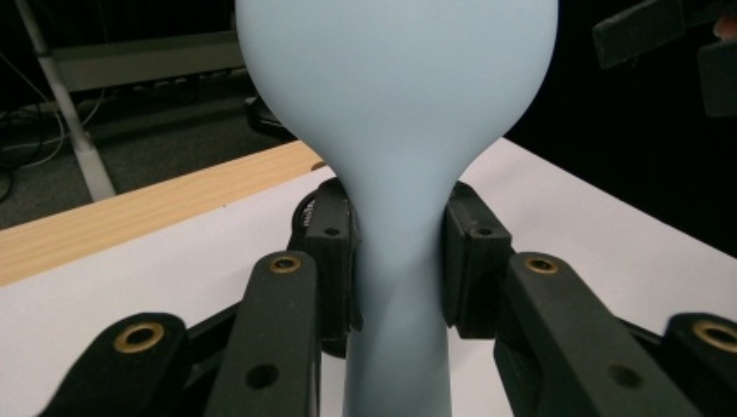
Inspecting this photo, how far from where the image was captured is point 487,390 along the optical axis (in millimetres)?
268

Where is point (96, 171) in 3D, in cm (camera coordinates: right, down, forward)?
(-96.4, -13.4, 132.8)

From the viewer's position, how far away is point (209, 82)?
2.03 metres

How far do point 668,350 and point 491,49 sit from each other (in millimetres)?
59

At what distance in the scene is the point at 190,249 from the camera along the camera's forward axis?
1.102ft

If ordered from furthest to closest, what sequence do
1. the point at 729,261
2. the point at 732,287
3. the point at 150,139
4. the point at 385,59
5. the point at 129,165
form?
the point at 150,139 > the point at 129,165 > the point at 729,261 > the point at 732,287 > the point at 385,59

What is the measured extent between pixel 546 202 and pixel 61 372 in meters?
0.48

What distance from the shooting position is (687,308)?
13.65 inches

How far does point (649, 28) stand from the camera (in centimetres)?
19.6

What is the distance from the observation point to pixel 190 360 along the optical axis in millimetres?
63

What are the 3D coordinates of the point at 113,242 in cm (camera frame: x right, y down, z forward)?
(-24.3, 3.2, 35.8)

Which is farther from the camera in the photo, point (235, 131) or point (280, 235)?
point (235, 131)

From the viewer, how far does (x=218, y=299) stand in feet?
0.98

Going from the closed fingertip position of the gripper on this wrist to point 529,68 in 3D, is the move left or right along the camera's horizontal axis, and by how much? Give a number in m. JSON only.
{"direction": "right", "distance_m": 0.022}

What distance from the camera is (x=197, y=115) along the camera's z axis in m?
1.77

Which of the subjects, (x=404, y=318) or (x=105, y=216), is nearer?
(x=404, y=318)

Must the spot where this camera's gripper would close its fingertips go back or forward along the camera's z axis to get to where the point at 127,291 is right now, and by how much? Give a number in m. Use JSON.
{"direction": "forward", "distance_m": 0.185}

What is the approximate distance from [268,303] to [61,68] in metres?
1.65

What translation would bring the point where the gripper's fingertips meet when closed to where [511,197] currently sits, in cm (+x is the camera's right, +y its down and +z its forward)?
(16.1, -1.6, 33.7)

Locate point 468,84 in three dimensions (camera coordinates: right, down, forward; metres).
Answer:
(0.019, -0.024, 0.071)

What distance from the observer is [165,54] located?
1.43 meters

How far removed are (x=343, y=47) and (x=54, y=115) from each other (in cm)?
205.3

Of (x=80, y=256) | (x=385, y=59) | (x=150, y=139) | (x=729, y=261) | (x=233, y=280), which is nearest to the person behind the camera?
(x=385, y=59)

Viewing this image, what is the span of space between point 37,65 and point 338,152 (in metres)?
1.80

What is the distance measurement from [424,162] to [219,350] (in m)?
0.05

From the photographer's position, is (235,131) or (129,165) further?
(235,131)

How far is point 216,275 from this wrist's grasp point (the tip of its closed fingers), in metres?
0.25
